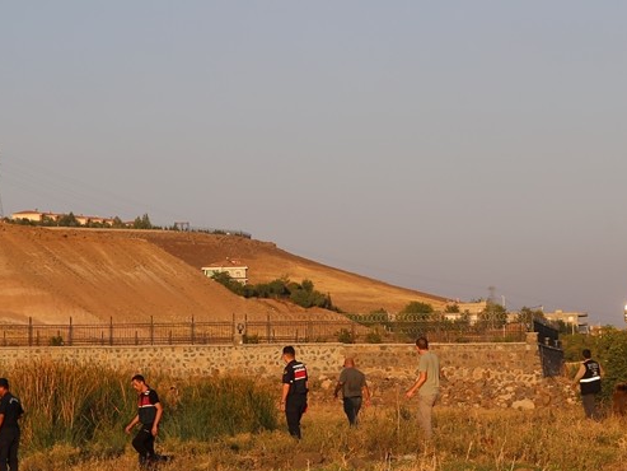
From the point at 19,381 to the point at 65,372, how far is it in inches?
56.9

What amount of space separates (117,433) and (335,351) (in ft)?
94.6

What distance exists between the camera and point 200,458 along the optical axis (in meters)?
22.4

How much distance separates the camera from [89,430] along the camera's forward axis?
2578 centimetres

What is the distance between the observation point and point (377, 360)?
175ft

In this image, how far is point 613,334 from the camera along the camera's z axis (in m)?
54.3

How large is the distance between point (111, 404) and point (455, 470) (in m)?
9.20

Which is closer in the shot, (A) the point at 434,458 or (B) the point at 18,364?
(A) the point at 434,458

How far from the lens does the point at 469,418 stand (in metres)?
30.2

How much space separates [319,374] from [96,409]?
88.6ft

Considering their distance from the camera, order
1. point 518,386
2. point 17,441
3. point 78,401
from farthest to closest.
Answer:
point 518,386 > point 78,401 > point 17,441

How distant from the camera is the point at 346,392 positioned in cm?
2575

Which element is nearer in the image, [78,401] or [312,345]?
[78,401]

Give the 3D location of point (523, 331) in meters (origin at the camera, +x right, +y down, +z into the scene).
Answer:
(8.20, 3.76, 56.99)

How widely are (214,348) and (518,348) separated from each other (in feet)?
36.1

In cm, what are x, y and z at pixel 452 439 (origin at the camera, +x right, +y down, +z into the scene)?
(221, 326, 2339)

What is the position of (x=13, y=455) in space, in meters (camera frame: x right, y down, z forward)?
(-4.02, 2.95, 20.11)

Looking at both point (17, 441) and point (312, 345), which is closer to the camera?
point (17, 441)

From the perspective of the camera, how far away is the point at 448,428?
26.2 m

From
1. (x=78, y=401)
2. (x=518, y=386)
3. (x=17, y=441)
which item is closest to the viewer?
(x=17, y=441)

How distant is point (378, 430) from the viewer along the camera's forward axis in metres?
24.3

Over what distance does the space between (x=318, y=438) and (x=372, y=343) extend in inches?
1235

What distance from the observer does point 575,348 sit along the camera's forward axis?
200 feet
